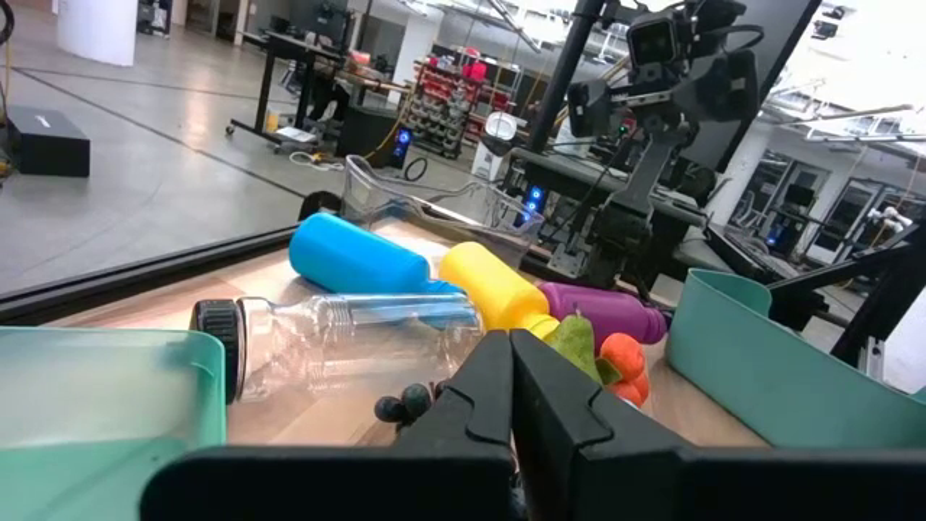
Horizontally, the blue bottle seen at (349, 261) is offset from the gripper to the left.
Distance from the claw tips to the black lid seen at (213, 319) is estimated at 240 mm.
